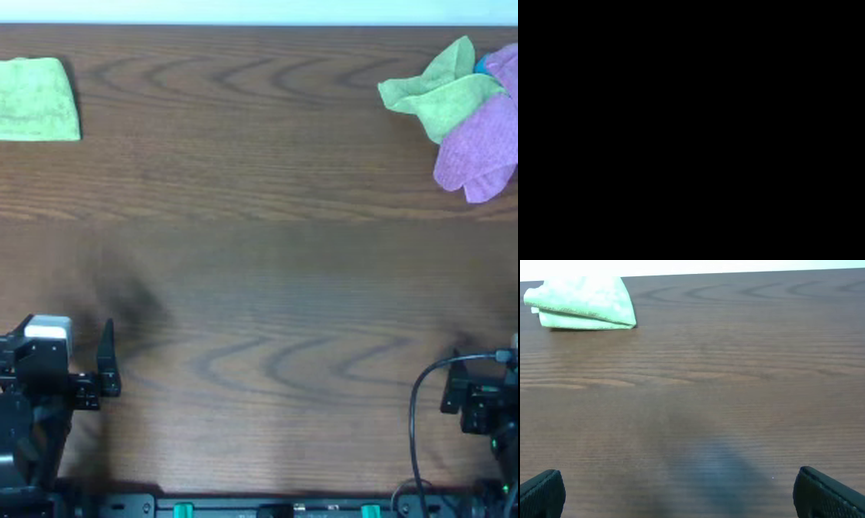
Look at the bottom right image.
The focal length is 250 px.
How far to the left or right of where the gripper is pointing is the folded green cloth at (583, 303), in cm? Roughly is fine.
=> left: 14 cm
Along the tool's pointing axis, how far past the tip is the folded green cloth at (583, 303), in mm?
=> 327 mm
